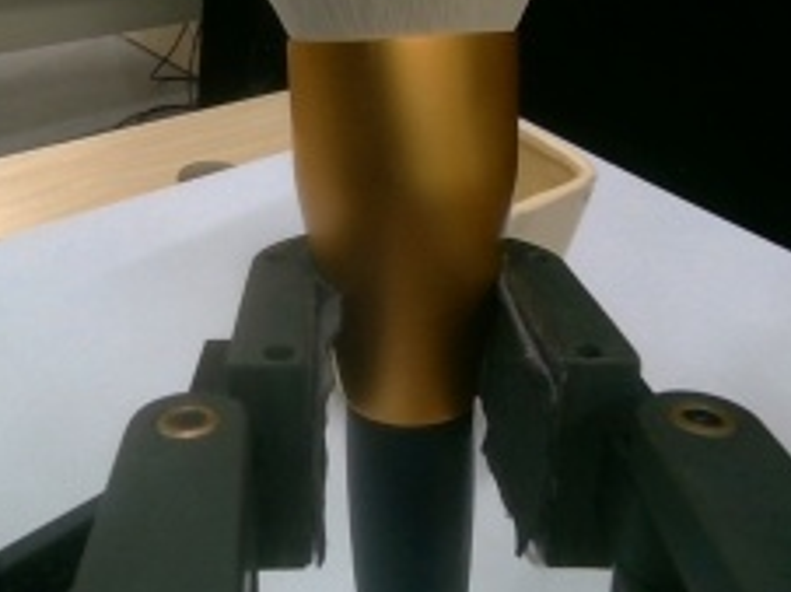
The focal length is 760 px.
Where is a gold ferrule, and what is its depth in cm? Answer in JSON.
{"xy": [407, 99], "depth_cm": 7.2}
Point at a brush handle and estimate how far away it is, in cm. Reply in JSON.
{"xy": [407, 460], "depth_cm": 8.8}
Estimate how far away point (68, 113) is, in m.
1.810
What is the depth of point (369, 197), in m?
0.076
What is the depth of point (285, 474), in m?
0.068
